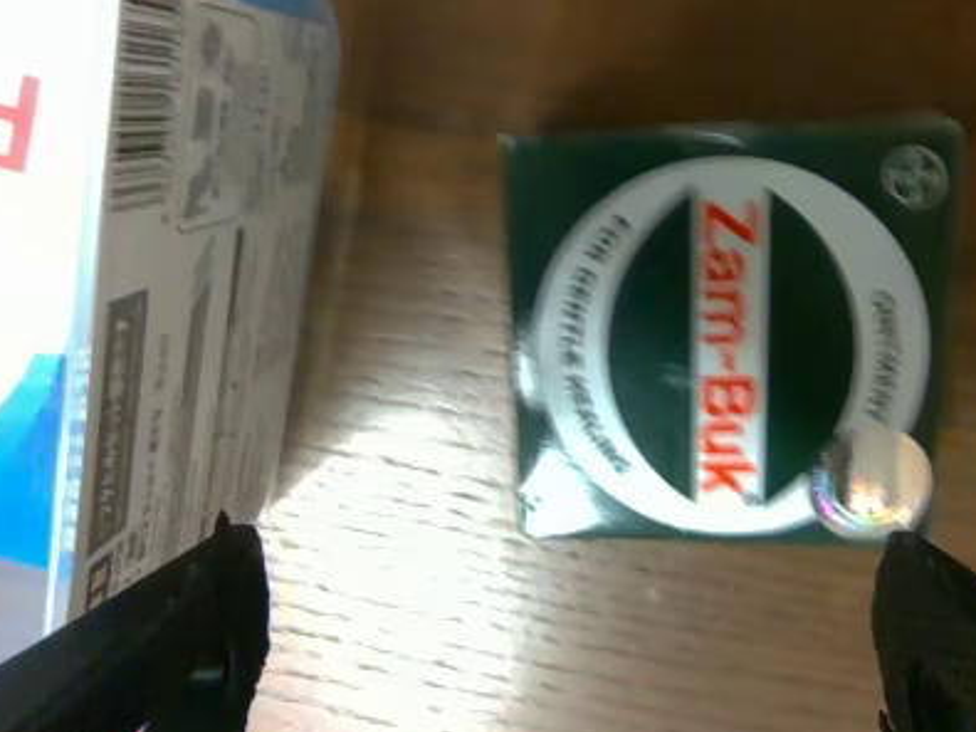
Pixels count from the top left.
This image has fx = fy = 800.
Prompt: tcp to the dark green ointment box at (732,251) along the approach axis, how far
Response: About 0.034m, forward only.

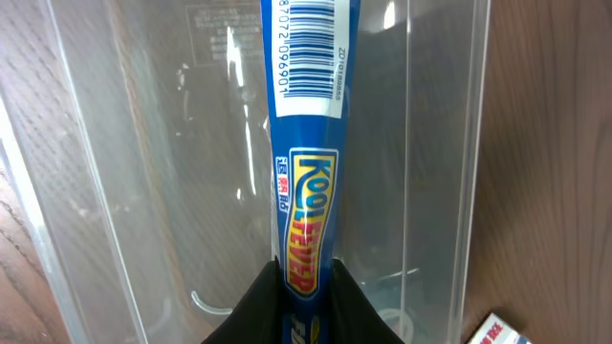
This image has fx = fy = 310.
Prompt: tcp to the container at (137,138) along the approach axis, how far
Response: About 0.086m, forward only.

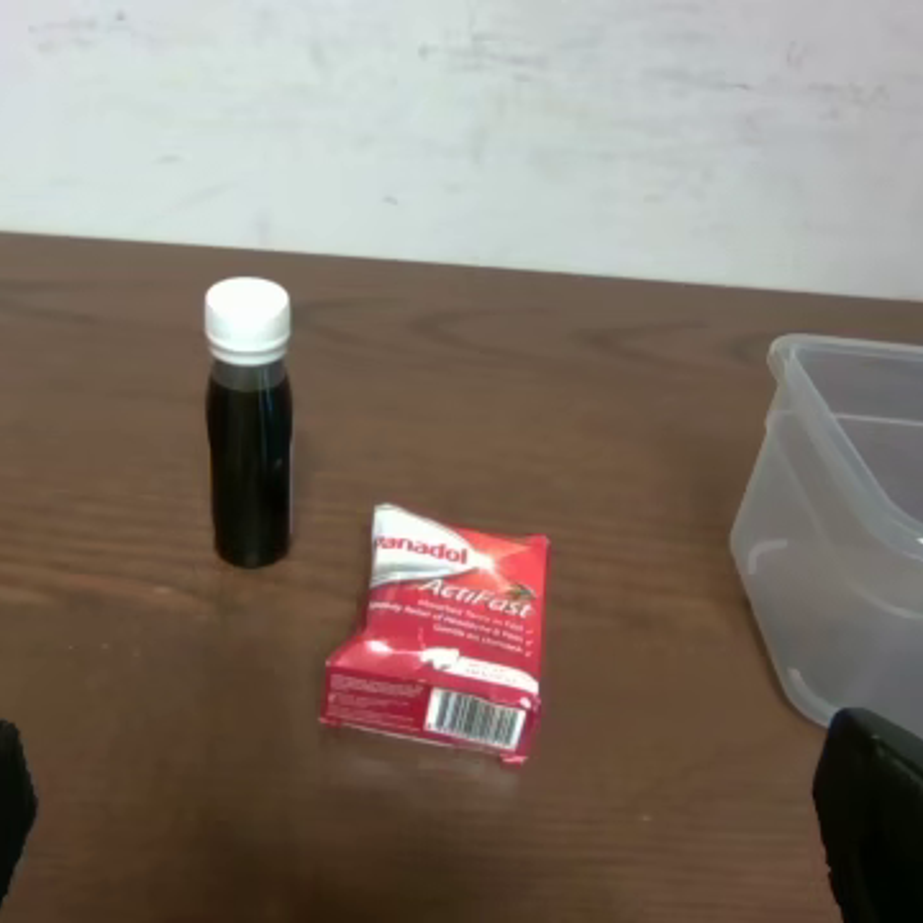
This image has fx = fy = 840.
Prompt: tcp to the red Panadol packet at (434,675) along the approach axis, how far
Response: About 0.139m, forward only.

